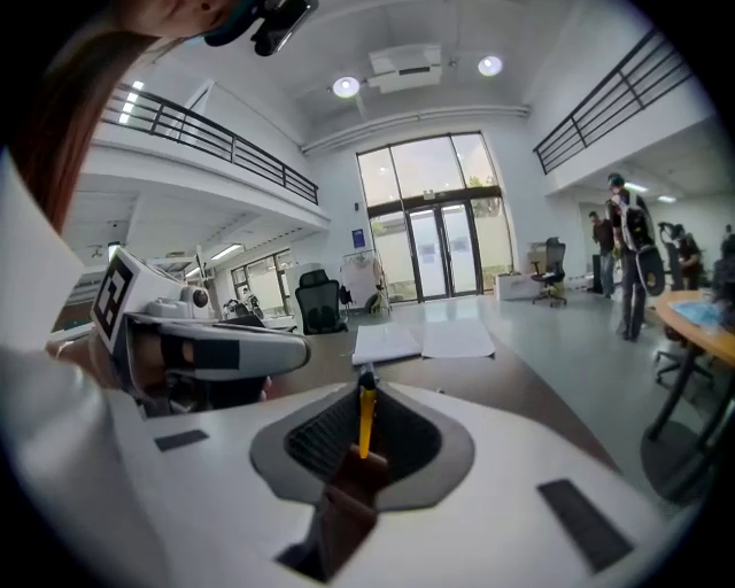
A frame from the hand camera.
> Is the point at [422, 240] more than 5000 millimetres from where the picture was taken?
no
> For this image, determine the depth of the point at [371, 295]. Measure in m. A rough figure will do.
Its depth is about 3.94 metres.
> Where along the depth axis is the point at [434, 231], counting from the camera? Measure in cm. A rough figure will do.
Roughly 380 centimetres from the viewpoint.
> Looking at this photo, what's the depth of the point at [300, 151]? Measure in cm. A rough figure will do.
That's 349 centimetres.
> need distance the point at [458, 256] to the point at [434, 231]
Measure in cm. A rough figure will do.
It comes to 83 centimetres.
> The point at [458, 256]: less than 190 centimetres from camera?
no
